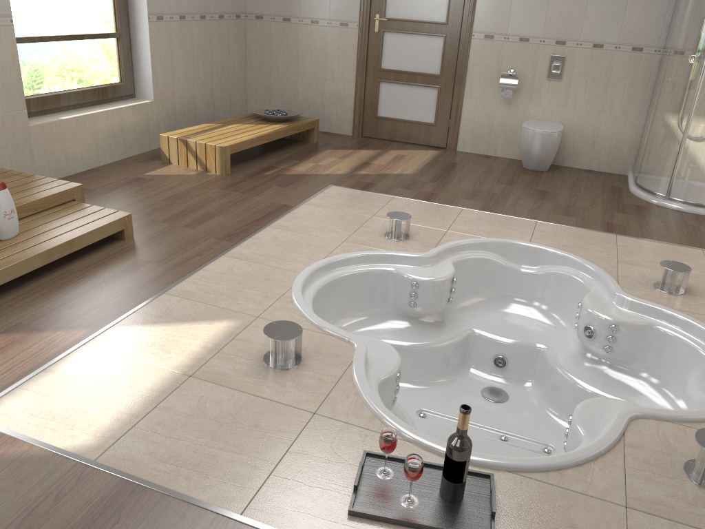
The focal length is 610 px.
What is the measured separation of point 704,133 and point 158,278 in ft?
12.4

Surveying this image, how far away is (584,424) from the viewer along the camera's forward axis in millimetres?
2200

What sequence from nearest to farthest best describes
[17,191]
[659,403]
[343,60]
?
[659,403], [17,191], [343,60]

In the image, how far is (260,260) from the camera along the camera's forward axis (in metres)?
3.22

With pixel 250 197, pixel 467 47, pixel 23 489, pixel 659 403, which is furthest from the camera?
pixel 467 47

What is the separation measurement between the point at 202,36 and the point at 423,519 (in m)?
4.96

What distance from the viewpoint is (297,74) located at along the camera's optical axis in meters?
6.13

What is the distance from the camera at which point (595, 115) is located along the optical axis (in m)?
5.28

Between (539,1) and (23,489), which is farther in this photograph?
(539,1)

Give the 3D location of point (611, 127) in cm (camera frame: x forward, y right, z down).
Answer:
(527, 224, -119)

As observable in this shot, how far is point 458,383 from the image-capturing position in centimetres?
342

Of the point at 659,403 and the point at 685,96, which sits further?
the point at 685,96

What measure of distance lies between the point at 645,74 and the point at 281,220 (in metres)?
3.37

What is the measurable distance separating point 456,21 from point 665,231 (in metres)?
2.65

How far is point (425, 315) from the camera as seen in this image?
136 inches

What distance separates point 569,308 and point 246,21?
4.41m

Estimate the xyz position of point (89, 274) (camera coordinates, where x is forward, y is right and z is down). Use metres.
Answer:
(2.95, -1.27, 0.05)

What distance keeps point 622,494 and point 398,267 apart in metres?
1.77

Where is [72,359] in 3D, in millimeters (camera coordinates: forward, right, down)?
(2291, -1050, 358)

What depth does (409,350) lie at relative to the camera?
3.31m

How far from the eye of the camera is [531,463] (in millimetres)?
1895

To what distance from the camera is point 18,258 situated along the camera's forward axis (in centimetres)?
274

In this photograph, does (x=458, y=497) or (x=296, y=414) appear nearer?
(x=458, y=497)
